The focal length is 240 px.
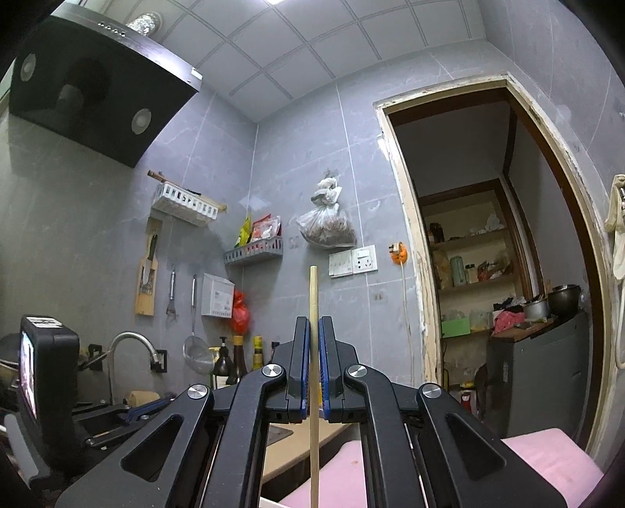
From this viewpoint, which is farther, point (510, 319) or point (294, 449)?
point (510, 319)

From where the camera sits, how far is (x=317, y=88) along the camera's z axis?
1.162 metres

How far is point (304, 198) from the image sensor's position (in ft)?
3.269

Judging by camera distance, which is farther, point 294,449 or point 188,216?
point 188,216

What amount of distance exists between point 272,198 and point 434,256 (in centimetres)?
144.3

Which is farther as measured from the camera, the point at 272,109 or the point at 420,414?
the point at 272,109

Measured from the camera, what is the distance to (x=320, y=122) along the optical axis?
1074 millimetres

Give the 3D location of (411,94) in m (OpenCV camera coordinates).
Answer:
(0.463, -0.756, 0.826)

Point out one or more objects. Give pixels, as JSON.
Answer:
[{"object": "range hood", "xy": [97, 86]}]

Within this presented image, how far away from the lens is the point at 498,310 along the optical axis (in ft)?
4.567

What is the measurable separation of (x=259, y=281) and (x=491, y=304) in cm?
175.2

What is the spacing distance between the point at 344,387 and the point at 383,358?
68.0cm

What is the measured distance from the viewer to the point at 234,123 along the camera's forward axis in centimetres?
121.1

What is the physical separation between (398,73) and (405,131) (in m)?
0.558

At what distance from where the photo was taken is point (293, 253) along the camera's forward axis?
95.5 centimetres

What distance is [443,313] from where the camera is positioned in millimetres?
1716

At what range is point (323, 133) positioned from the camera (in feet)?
3.416

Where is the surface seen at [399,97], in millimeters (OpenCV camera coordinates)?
(411, -747, 858)
